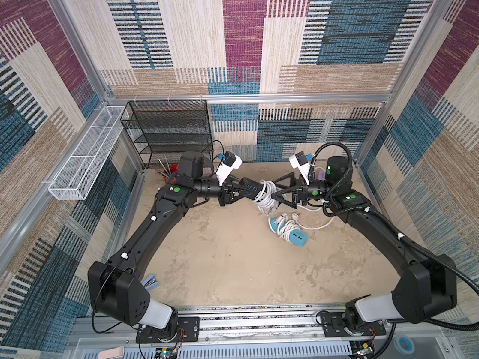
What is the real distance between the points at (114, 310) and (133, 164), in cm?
90.1
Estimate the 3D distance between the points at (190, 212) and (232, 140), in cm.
41.4
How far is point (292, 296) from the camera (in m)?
0.82
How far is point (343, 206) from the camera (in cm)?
59.3
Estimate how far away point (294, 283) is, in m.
0.85
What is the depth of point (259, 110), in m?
1.03
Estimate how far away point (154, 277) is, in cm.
84.7
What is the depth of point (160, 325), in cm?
61.4
